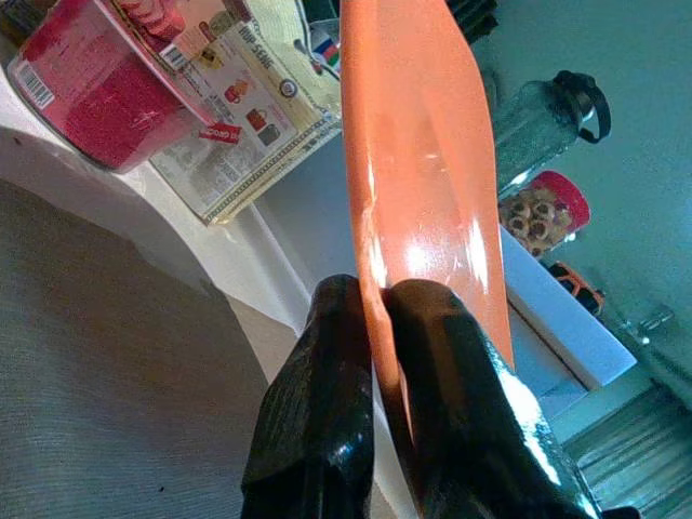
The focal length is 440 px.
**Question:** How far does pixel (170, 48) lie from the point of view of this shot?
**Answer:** 32.7 centimetres

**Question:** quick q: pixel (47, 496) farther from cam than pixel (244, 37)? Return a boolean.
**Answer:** false

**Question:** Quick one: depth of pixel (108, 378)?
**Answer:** 18.0 centimetres

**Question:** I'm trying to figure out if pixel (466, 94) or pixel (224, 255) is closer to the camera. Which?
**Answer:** pixel (466, 94)

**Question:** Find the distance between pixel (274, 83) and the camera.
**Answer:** 41.4 centimetres

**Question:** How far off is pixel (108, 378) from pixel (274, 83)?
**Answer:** 31.9 centimetres

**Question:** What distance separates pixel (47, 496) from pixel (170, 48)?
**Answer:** 30.7 centimetres

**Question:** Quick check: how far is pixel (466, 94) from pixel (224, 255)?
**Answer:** 31.6 centimetres

